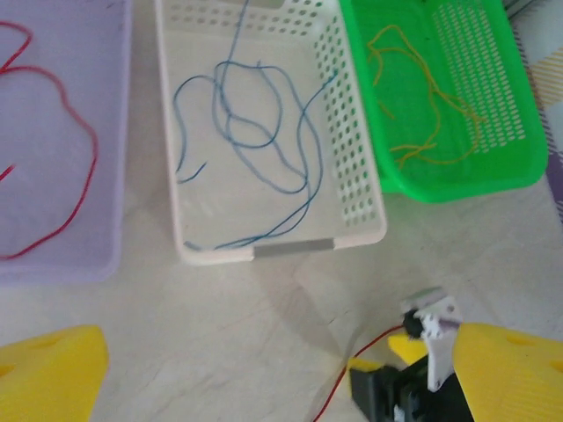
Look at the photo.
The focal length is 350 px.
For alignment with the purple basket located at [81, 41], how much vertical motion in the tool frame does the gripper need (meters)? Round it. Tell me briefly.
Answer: 0.08 m up in the tool frame.
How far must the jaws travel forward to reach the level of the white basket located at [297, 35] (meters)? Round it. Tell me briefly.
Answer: About 0.44 m along the axis.
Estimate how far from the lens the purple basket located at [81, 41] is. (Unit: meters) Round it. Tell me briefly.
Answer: Estimated at 0.37 m.
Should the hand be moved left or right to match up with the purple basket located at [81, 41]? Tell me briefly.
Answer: It's left for the purple basket located at [81, 41].
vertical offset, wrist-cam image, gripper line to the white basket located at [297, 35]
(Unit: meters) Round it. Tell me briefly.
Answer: Jog 0.08 m up.
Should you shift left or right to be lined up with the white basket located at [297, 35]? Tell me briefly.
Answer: Right, judging by the image.
